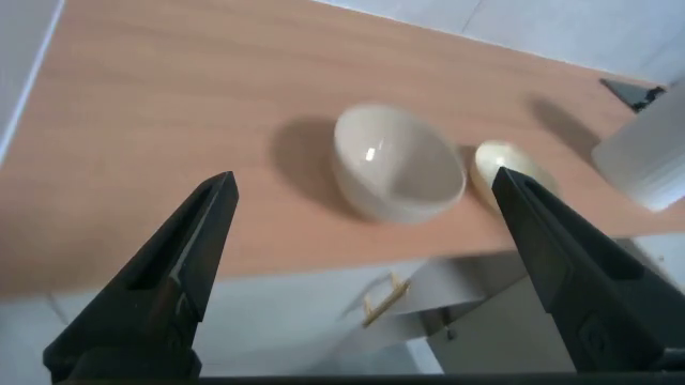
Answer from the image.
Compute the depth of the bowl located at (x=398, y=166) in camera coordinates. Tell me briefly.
Approximately 39.8 centimetres.
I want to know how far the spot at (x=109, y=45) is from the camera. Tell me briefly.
Maybe 38.5 centimetres.
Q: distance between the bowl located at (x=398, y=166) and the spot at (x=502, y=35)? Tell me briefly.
Roughly 73.2 centimetres in a straight line.
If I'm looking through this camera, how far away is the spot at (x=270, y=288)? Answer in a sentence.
That's 33.3 centimetres.
